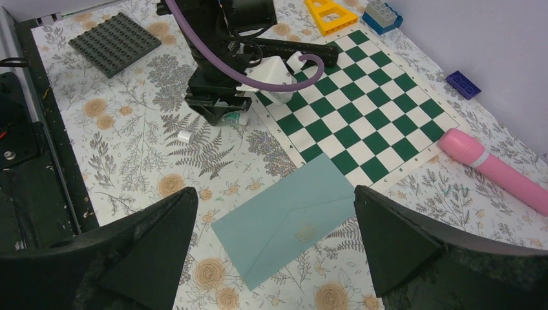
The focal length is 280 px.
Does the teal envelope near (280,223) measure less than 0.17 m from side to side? yes
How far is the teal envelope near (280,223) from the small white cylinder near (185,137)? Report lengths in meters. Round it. Straight line: 0.21 m.
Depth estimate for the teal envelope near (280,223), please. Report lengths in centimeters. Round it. It's about 42 cm away.
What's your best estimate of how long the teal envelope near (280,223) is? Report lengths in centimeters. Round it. It comes to about 22 cm.
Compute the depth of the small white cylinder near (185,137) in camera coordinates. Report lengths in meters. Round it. The small white cylinder near (185,137) sits about 0.46 m away.
